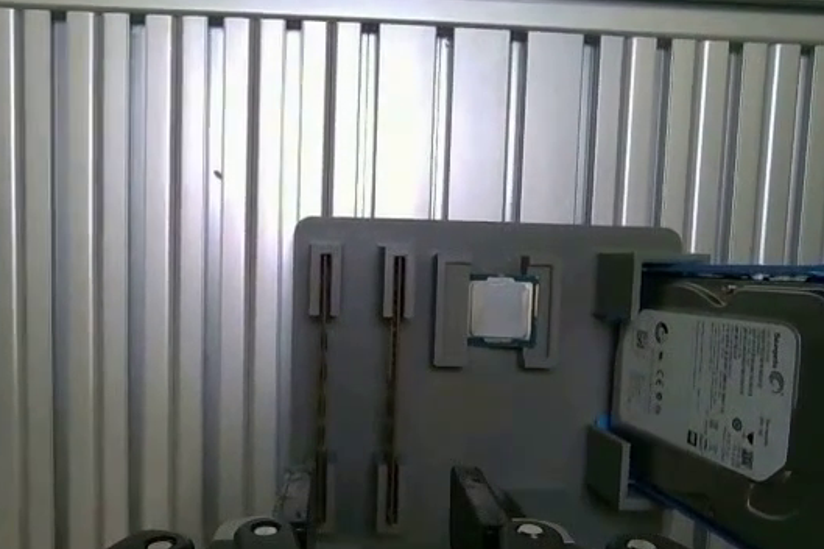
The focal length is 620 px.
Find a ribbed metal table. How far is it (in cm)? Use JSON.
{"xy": [119, 247], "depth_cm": 32.2}
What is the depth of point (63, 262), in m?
0.321
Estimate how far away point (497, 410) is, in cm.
32.7
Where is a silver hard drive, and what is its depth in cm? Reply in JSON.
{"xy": [718, 396], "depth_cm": 24.5}
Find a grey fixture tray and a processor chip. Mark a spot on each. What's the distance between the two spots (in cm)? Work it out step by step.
Grey fixture tray: at (492, 449), depth ~ 32.9 cm
Processor chip: at (503, 311), depth ~ 31.5 cm
Offset across the image ~ 7.4 cm
Depth offset = 32.9 - 31.5 = 1.4 cm
Distance = sqrt(offset across the image**2 + depth offset**2) = sqrt(7.4**2 + 1.4**2) = 7.5 cm
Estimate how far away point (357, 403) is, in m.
0.323
